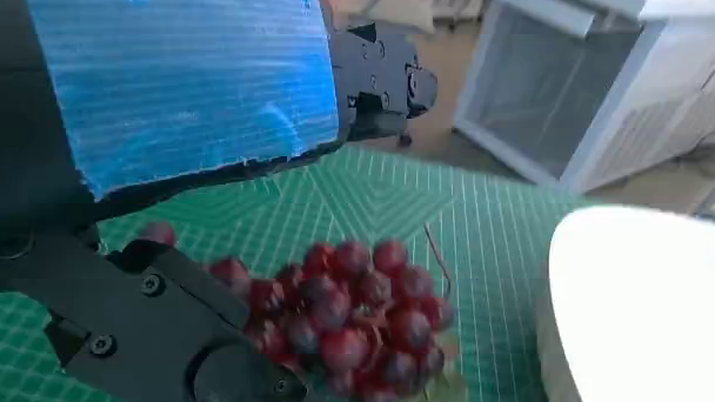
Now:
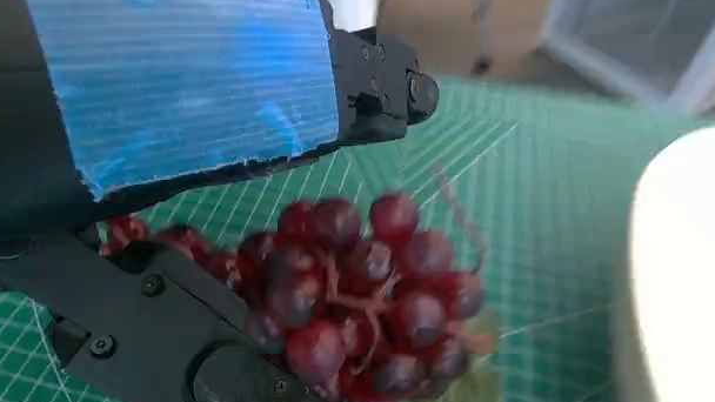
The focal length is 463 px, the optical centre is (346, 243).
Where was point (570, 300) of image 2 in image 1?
[504, 327]
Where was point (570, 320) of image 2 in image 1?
[505, 341]
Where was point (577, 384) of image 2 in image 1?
[513, 386]
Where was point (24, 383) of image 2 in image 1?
[75, 389]
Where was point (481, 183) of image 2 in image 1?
[432, 240]
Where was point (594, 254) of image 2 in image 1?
[517, 294]
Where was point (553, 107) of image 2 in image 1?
[480, 185]
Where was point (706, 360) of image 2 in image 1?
[595, 367]
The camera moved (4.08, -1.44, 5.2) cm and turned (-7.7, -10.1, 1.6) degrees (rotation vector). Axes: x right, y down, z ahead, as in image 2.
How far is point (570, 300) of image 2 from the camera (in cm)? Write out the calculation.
In image 1: (504, 327)
Lens distortion: small
With the camera's turn undone = (504, 327) rotated by (7.7, 10.1, -1.6) degrees = (600, 262)
Disparity in y = 262 − 300 = -38 px
Pixels from centre = 262 − 243 = 19 px
Depth = (focal length × move down − pixels from centre × move ahead) ÷ disparity = (463 × (-1.44) − 19 × 5.2) ÷ (-38) = (-666.72 − 98.8) ÷ (-38) = -765.52 ÷ (-38) = 20.1 cm
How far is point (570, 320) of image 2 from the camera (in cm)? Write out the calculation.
In image 1: (505, 341)
Lens distortion: small
With the camera's turn undone = (505, 341) rotated by (7.7, 10.1, -1.6) degrees = (601, 277)
Disparity in y = 277 − 320 = -43 px
Pixels from centre = 277 − 243 = 34 px
Depth = (focal length × move down − pixels from centre × move ahead) ÷ disparity = (463 × (-1.44) − 34 × 5.2) ÷ (-43) = (-666.72 − 176.8) ÷ (-43) = -843.52 ÷ (-43) = 19.6 cm
